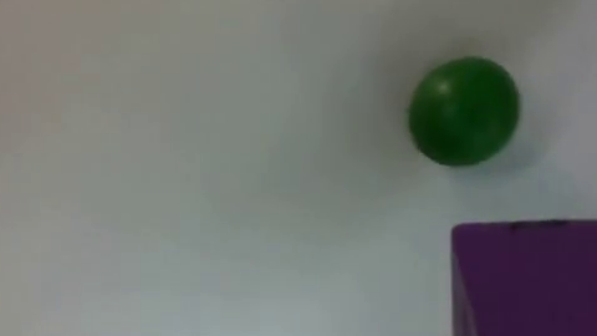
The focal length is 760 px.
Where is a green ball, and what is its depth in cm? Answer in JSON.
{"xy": [465, 108], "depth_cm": 29.8}
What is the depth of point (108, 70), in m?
0.337
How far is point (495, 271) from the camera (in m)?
0.113
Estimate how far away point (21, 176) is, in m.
0.340
